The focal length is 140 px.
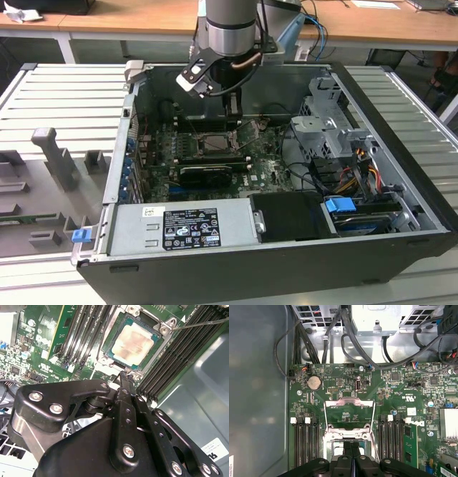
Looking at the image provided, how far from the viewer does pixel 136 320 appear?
6.49 inches

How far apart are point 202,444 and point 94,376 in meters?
0.157

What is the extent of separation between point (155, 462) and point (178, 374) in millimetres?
165

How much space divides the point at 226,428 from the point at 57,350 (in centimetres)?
19.6

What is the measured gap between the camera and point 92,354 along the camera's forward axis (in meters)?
0.192

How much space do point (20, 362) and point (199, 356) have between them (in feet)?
0.821

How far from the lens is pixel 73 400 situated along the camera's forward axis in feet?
0.288

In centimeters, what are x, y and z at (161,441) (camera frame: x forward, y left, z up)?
(7.9, -2.7, -2.8)

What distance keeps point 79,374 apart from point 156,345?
115 millimetres

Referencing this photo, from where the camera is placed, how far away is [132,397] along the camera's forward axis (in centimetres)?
13.1

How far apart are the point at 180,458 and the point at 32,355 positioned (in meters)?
0.208

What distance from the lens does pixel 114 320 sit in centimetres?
16.7

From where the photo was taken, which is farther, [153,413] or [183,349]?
[183,349]

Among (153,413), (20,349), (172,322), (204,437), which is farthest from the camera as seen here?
(20,349)

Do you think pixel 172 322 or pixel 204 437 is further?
pixel 172 322

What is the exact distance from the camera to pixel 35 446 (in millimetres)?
62

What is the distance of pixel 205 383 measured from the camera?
0.171 m

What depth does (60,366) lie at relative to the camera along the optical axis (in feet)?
0.670

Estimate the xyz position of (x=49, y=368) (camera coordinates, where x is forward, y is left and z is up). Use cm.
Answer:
(20.5, 9.3, 3.2)

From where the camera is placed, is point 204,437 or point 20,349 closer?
point 204,437

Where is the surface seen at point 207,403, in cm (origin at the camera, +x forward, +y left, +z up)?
(15.8, -10.5, -1.5)

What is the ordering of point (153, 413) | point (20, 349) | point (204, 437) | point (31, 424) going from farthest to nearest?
point (20, 349) → point (204, 437) → point (153, 413) → point (31, 424)

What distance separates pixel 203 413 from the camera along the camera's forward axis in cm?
15.8
